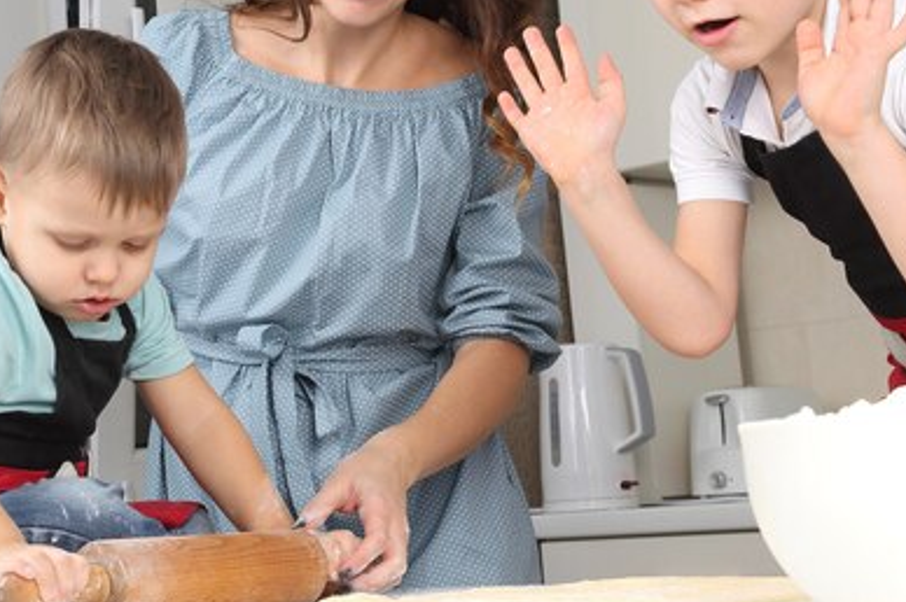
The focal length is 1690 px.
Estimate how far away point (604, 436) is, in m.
2.744
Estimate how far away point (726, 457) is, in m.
2.850
